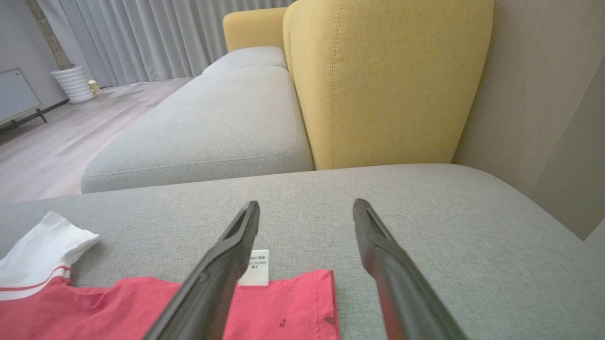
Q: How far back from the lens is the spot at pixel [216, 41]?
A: ~3.057 m
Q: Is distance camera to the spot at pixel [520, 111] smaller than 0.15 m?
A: No
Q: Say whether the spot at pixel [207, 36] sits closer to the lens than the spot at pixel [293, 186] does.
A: No
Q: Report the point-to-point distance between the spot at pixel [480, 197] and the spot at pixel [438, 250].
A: ~0.137 m
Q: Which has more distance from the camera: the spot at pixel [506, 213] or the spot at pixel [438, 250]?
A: The spot at pixel [506, 213]
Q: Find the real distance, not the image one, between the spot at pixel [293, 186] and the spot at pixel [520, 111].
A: ~0.394 m
